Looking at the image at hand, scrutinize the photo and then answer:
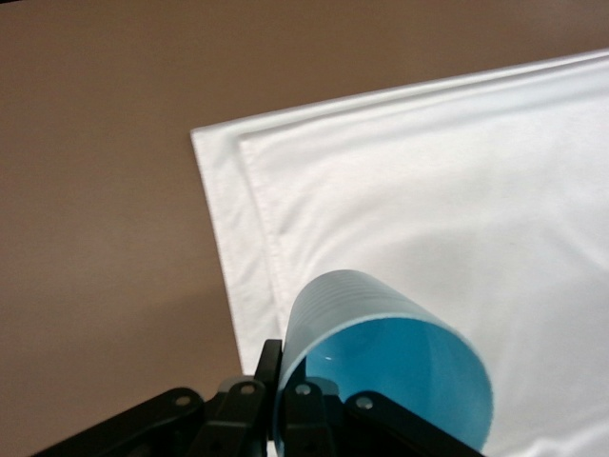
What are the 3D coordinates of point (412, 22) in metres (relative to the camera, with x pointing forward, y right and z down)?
(0.364, 0.105, -0.209)

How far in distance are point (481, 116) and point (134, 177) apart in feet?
1.134

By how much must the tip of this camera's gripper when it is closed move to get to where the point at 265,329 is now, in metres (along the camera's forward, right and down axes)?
(0.194, -0.031, 0.032)

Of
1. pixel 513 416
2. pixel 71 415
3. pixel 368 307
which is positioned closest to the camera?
pixel 368 307

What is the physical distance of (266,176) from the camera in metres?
0.355

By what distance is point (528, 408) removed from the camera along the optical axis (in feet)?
1.229

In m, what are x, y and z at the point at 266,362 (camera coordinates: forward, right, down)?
(0.140, -0.015, 0.049)

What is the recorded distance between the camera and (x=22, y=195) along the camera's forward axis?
34.6cm

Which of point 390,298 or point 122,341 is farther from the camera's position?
point 122,341

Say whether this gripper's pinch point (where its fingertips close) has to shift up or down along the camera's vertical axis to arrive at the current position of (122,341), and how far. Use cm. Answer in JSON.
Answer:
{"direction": "down", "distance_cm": 4.2}

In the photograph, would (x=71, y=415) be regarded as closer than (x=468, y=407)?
No

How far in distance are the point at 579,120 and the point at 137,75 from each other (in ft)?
1.450

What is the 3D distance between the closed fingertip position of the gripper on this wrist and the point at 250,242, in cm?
20.5

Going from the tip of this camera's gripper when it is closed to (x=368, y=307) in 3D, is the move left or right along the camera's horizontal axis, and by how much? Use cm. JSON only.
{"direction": "right", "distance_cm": 3.1}

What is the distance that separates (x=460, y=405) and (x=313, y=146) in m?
0.267

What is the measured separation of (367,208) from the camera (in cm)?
36.2

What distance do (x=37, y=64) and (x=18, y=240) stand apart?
0.549ft

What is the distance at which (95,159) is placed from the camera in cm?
34.9

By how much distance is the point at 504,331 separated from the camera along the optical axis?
1.221ft

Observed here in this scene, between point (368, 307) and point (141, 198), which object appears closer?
point (368, 307)

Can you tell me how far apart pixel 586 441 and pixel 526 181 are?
27.5cm

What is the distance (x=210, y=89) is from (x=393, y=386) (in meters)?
0.306

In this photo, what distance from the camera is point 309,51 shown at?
35.9cm

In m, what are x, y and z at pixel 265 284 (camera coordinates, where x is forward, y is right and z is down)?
(0.358, -0.041, 0.050)

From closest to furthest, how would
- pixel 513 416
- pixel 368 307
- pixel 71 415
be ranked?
pixel 368 307 → pixel 71 415 → pixel 513 416

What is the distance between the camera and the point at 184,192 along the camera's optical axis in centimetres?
35.4

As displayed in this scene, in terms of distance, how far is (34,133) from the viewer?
346mm
